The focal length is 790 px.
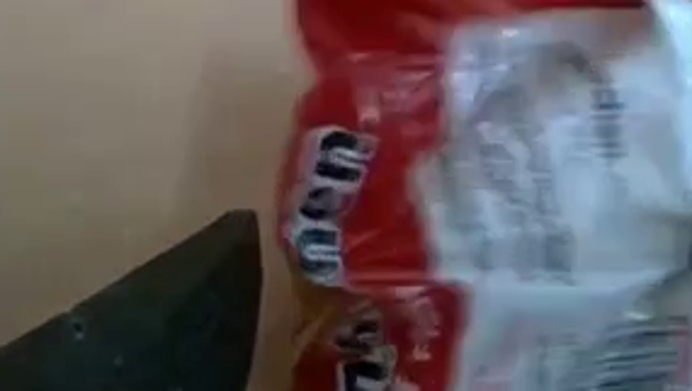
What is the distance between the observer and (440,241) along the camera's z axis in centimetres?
9.8

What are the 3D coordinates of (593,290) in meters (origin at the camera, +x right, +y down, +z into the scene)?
(0.032, 0.012, 0.102)

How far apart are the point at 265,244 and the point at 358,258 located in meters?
0.032

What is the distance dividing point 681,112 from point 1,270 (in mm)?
96

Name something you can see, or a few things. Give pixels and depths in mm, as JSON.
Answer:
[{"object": "dark red noodle packet", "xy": [564, 219], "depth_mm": 100}]

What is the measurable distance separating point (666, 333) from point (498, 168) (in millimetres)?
33

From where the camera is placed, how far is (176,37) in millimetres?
122

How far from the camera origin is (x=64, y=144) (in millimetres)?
117

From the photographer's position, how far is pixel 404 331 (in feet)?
0.330

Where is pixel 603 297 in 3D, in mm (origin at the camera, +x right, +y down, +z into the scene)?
(34, 13, 103)

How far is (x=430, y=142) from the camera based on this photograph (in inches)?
3.84

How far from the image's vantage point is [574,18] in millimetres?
99

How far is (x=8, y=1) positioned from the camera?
114mm

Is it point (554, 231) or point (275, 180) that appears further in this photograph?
point (275, 180)

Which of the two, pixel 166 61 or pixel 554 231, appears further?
pixel 166 61

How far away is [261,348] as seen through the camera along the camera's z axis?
127mm

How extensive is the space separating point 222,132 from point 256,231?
0.026 meters
